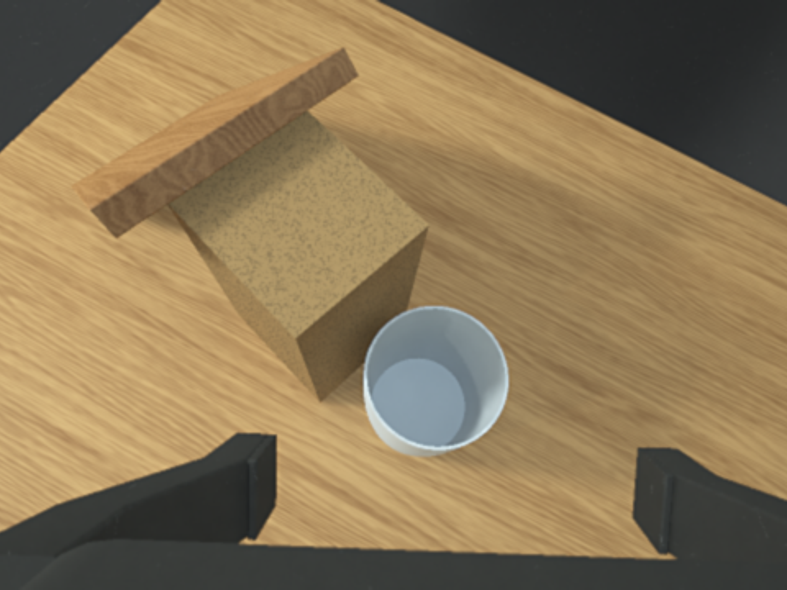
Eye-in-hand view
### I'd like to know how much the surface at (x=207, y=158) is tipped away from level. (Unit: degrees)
42 degrees

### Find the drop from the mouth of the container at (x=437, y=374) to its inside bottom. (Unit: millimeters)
91 millimetres

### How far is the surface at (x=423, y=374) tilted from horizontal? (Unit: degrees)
0 degrees

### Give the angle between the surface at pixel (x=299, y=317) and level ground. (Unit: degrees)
0 degrees

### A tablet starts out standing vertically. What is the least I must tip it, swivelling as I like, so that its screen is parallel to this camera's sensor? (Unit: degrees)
69 degrees

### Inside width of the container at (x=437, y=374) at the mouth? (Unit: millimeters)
70 millimetres

